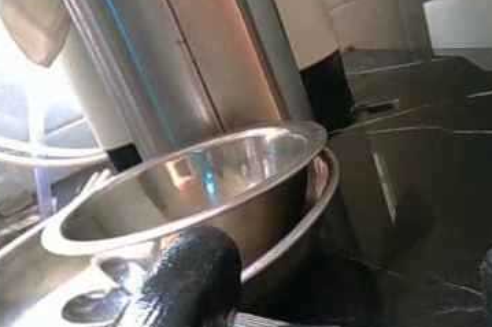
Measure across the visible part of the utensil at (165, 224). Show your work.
Real size: about 8.4 cm
Edges: (78, 255), (306, 175)
Size in the image = sqrt((306 - 78)^2 + (255 - 175)^2) = 242 px
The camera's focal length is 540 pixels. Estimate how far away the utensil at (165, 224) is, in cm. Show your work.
Depth = focal length * real size / size in the image = 540 * 8.4 / 242 = 18.7 cm
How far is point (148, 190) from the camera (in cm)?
27.1
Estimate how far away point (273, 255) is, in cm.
15.8
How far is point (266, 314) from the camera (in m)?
0.19
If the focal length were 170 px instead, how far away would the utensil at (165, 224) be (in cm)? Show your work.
Depth = focal length * real size / size in the image = 170 * 8.4 / 242 = 5.9 cm
